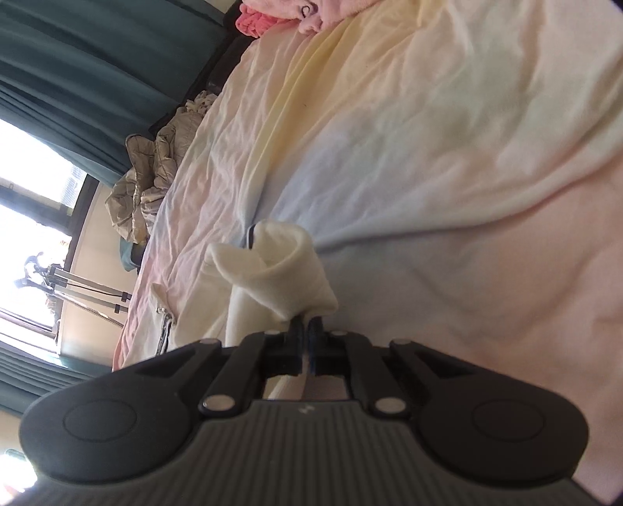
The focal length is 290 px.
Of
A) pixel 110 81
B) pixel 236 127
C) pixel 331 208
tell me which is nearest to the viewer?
pixel 331 208

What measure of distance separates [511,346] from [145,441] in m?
0.14

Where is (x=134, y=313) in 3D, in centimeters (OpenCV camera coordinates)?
(-33.4, 12.3, 49.2)

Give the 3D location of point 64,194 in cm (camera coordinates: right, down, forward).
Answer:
(-145.6, -33.8, 129.1)

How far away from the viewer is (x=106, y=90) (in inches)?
43.98

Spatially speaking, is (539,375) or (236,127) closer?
(539,375)

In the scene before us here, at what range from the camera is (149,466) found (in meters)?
0.03

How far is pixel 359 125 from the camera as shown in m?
0.22

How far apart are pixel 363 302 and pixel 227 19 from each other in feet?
6.06

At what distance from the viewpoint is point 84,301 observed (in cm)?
116.9

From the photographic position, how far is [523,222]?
0.364 ft

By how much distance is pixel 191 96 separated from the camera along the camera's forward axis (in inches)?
53.49

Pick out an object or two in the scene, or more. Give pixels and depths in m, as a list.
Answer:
- zip (166, 331): 0.349 m
- pale sheet (447, 175): 0.150 m

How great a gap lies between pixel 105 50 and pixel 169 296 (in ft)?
5.26

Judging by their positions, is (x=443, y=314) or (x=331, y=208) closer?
(x=443, y=314)

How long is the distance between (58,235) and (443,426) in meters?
2.02

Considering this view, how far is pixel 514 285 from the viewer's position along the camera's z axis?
0.11 m

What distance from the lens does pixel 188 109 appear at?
3.682 ft
